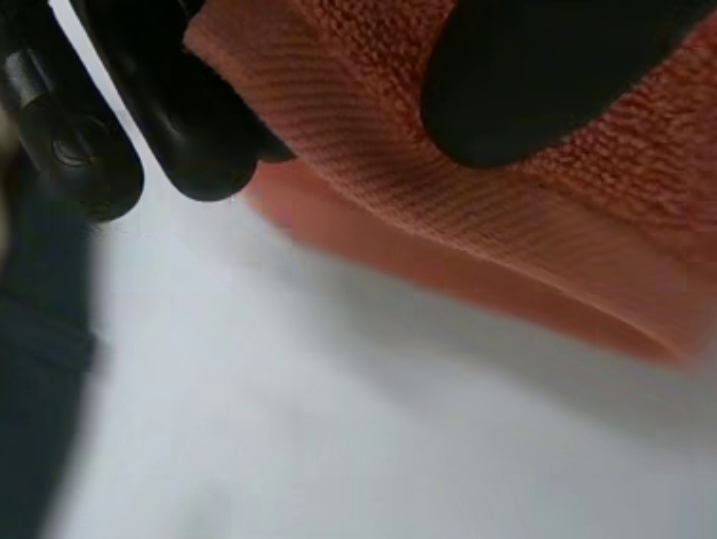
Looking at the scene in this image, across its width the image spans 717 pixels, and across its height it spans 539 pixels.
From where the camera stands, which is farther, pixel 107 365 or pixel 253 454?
pixel 107 365

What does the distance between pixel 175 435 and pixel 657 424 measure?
14.4cm

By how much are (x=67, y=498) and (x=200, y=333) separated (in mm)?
79

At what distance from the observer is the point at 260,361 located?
22.5 cm

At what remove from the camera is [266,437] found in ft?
0.70

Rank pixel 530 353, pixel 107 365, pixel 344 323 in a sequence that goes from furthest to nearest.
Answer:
1. pixel 107 365
2. pixel 344 323
3. pixel 530 353

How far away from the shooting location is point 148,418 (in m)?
0.25

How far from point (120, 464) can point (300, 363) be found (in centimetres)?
8.2

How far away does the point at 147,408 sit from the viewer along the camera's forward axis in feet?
0.82

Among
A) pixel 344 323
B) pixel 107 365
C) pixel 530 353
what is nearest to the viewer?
pixel 530 353

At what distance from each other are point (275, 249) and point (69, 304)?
0.320 feet

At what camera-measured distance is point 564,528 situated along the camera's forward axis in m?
0.16

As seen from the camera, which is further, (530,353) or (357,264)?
(357,264)

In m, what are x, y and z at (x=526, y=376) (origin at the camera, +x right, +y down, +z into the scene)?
(0.038, 0.024, 0.176)

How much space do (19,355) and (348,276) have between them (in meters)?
0.13

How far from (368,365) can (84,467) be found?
0.12 metres

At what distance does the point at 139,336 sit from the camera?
0.26 m

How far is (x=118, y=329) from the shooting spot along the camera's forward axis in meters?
0.27

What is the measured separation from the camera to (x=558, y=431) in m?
0.17

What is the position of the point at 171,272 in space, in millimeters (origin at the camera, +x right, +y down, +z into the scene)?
(-67, 1, 263)

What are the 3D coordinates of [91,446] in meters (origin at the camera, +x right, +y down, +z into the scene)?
(-0.095, 0.063, 0.262)

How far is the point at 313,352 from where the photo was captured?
8.43 inches
